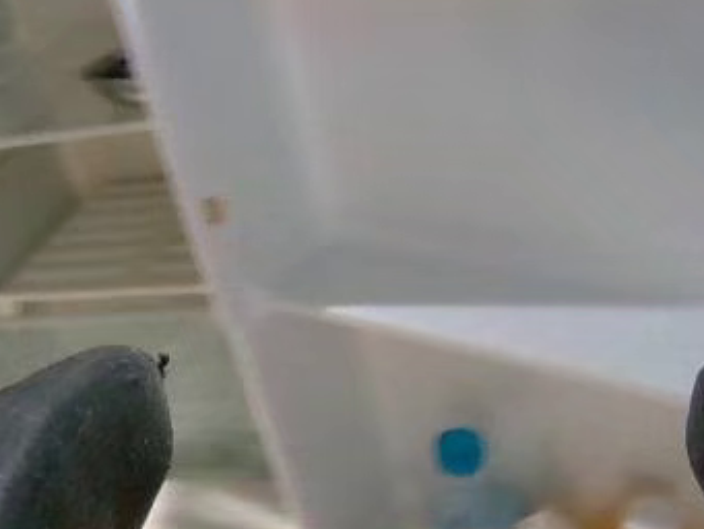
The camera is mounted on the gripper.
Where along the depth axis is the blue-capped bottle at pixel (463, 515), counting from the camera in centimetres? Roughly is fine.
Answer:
51 centimeters
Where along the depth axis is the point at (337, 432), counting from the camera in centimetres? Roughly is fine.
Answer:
55 centimeters
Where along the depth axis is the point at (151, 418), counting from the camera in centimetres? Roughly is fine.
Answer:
10 centimeters
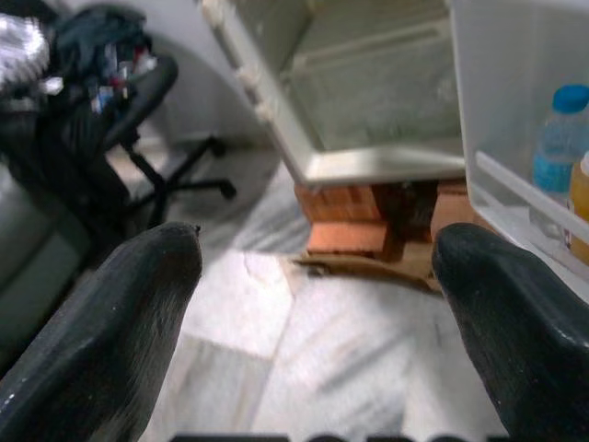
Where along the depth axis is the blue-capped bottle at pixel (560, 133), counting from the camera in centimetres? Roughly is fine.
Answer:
43 centimeters
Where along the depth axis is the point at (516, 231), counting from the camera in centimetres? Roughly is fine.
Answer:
52 centimeters
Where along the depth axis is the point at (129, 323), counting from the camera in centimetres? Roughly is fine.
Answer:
6 centimeters
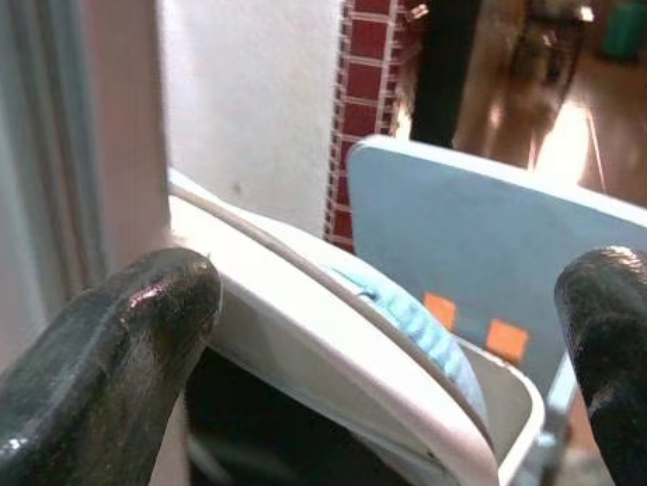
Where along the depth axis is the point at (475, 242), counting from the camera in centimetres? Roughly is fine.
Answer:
64 centimeters
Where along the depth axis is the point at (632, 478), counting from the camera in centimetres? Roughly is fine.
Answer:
8 centimeters
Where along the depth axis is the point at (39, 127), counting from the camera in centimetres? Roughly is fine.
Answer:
14 centimeters
